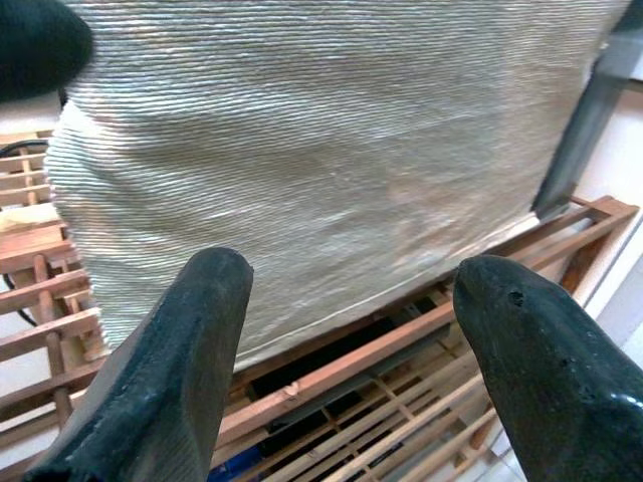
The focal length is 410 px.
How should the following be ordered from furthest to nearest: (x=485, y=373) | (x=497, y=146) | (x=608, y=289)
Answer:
(x=608, y=289) → (x=497, y=146) → (x=485, y=373)

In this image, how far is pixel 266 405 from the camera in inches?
9.25

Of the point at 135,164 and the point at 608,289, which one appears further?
the point at 608,289

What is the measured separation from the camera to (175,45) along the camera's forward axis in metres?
0.127

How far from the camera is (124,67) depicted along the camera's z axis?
12.5cm

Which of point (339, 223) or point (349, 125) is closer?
point (349, 125)

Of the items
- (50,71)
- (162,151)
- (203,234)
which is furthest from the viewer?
(203,234)

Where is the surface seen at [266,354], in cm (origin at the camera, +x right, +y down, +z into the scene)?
(-3.2, 7.0, 23.2)

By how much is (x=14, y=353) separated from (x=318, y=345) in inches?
7.54

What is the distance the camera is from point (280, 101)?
154 millimetres

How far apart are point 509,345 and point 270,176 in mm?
120

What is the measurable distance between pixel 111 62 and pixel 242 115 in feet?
0.146

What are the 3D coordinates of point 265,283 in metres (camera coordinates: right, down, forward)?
(-0.028, 0.025, 0.200)

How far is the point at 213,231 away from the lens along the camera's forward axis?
0.169m

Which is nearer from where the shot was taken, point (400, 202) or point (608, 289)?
point (400, 202)

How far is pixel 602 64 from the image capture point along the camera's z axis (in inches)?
11.35

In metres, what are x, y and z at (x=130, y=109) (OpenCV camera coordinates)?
(-0.063, -0.041, 0.132)

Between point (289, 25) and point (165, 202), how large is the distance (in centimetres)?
7.9

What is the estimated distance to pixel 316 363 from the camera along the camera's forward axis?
266mm

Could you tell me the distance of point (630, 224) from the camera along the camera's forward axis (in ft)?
1.561

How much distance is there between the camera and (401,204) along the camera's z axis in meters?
0.230

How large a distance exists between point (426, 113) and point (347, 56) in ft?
0.199
